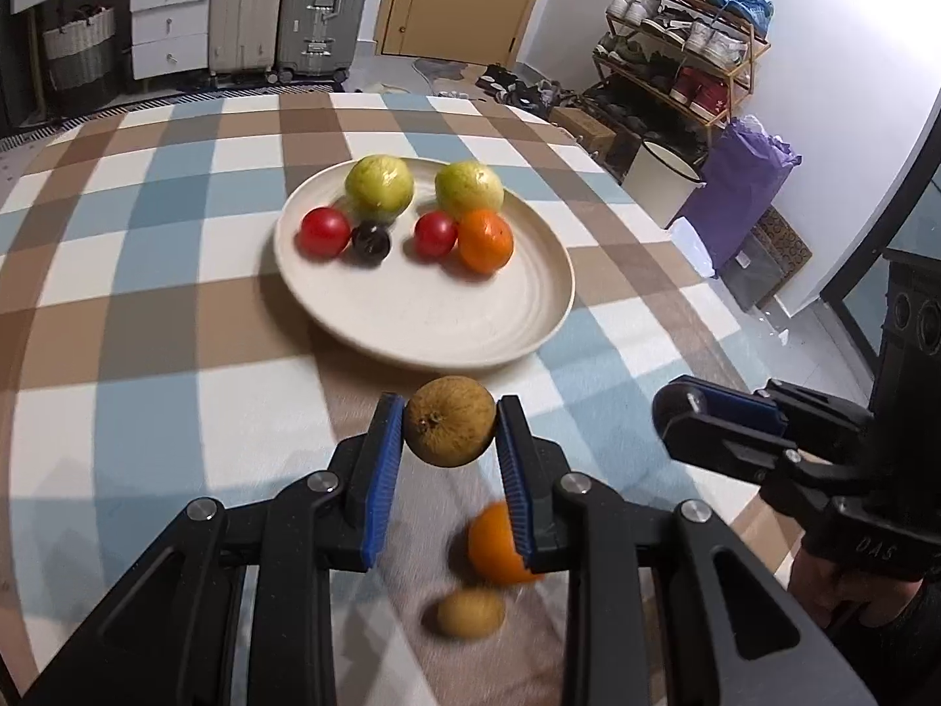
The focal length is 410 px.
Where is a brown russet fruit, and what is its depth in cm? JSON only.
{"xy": [451, 422], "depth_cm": 10.7}
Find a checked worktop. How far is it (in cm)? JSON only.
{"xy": [133, 389], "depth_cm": 18.1}
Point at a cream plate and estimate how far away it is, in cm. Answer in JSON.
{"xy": [435, 323], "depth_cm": 27.3}
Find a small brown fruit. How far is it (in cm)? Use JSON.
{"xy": [471, 612], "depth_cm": 13.8}
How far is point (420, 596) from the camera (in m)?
0.159
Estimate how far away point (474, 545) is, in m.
0.165
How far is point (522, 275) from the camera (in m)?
0.327
